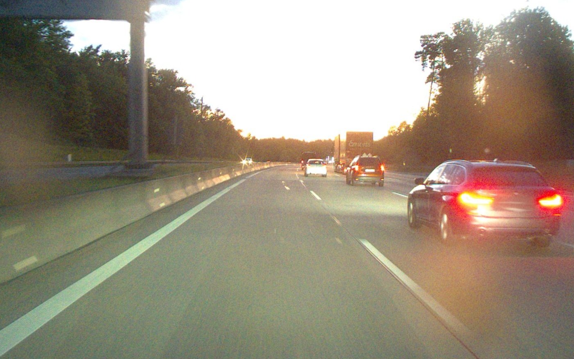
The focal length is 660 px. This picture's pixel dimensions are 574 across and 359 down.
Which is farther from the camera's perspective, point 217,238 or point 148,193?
point 148,193

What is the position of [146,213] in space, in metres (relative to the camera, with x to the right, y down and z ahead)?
(-3.49, 0.79, 16.46)

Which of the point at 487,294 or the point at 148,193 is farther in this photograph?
the point at 148,193

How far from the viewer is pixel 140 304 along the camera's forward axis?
653 cm

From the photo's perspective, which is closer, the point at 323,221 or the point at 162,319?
the point at 162,319

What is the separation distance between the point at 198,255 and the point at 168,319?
3824 millimetres

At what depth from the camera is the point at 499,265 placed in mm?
9229

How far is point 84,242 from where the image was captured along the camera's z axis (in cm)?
1090

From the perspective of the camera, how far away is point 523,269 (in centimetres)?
898

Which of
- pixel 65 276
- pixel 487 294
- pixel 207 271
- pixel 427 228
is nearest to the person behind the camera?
pixel 487 294

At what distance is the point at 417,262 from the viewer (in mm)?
9348

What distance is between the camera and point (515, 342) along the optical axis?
544 centimetres

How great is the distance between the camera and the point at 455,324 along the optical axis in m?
5.97

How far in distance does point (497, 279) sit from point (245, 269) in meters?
3.13

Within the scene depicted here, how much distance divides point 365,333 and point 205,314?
4.95 ft

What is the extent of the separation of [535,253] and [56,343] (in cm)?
768

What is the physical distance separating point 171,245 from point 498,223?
16.7ft

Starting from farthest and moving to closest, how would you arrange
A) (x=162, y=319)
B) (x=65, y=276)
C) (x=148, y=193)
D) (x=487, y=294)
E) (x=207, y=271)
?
(x=148, y=193) → (x=207, y=271) → (x=65, y=276) → (x=487, y=294) → (x=162, y=319)

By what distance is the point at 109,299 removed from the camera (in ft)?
22.0

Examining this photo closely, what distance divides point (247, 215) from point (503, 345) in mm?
11224

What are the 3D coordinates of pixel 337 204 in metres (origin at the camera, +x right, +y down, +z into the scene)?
(1.54, 0.73, 20.29)

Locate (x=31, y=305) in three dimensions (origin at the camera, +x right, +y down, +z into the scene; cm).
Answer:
(-244, 114, 638)

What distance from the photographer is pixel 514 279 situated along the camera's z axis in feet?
26.7
